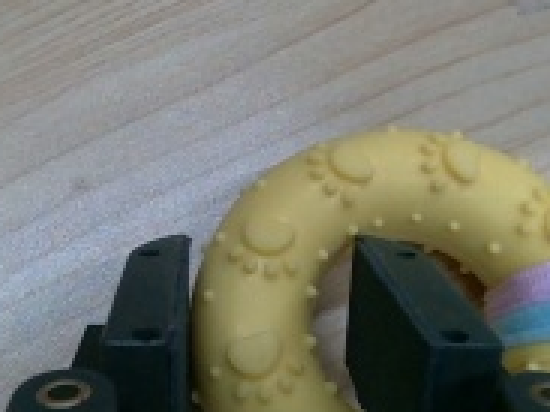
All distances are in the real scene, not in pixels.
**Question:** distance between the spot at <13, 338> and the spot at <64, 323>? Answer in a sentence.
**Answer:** The actual distance between the spot at <13, 338> and the spot at <64, 323> is close to 9 millimeters.

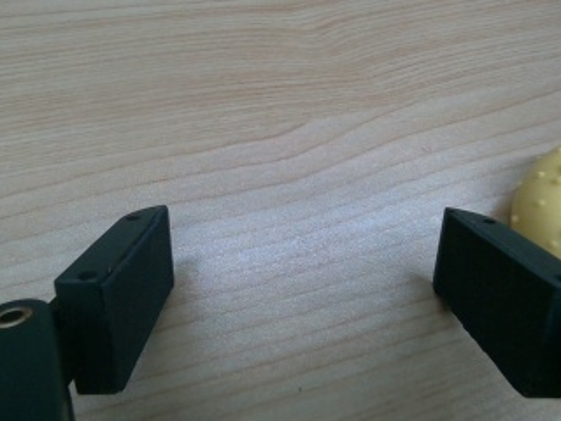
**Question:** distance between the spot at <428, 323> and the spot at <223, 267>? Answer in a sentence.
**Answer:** The actual distance between the spot at <428, 323> and the spot at <223, 267> is close to 57 millimeters.

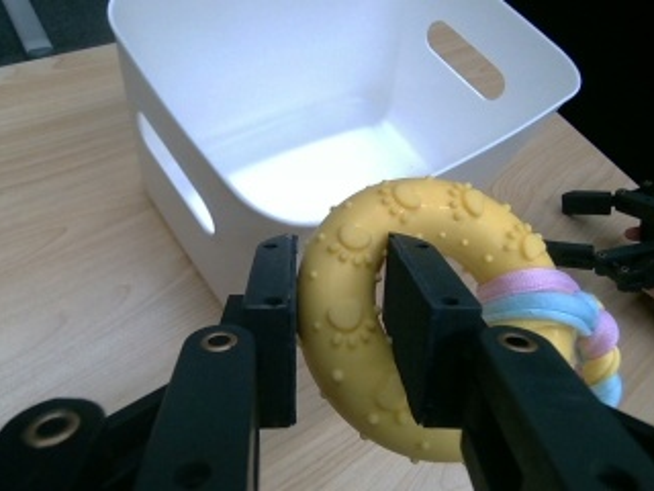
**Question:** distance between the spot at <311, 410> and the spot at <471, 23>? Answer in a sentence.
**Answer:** The actual distance between the spot at <311, 410> and the spot at <471, 23> is close to 306 millimeters.

